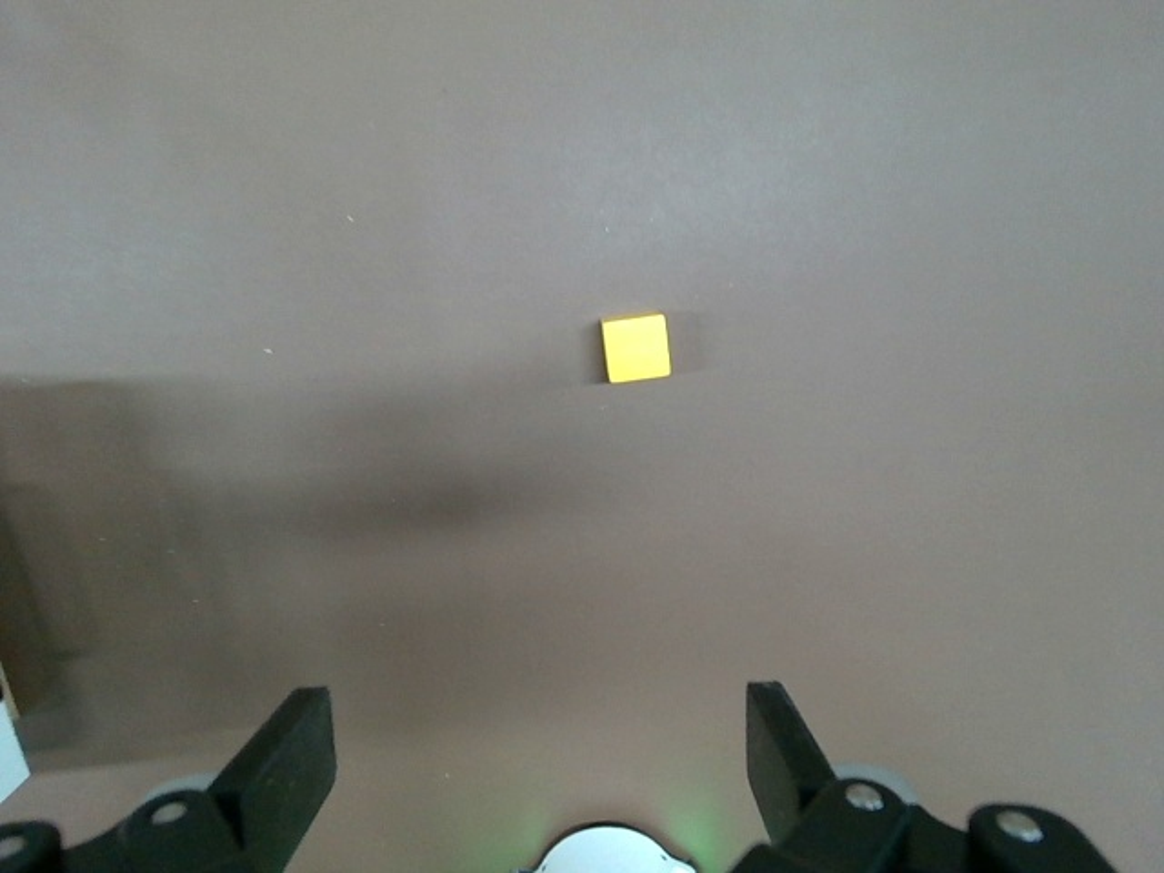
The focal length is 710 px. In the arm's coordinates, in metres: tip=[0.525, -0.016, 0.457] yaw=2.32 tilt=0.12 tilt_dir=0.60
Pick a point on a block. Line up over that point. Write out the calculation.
Block: pixel (635, 348)
Where the gripper would land: (578, 382)
Gap right in the image ≈ 0.049 m
Gap up in the image ≈ 0.032 m
Image right, in the arm's axes = (cos(yaw), sin(yaw)) = (cos(2.32), sin(2.32)) = (-0.681, 0.732)
Image up, in the arm's axes = (-sin(yaw), cos(yaw)) = (-0.732, -0.681)
Move = gap right · image right + gap up · image up = 0.049 · (-0.681, 0.732) + 0.032 · (-0.732, -0.681) = (-0.057, 0.014) m
Goal = tip + move = (0.525, -0.016) + (-0.057, 0.014) = (0.468, -0.002) m
Distance to move = √((-0.057)² + 0.014²) = 0.059 m
Lined up before moving (within 0.02 m)? 0.059 ≥ 0.02, so no
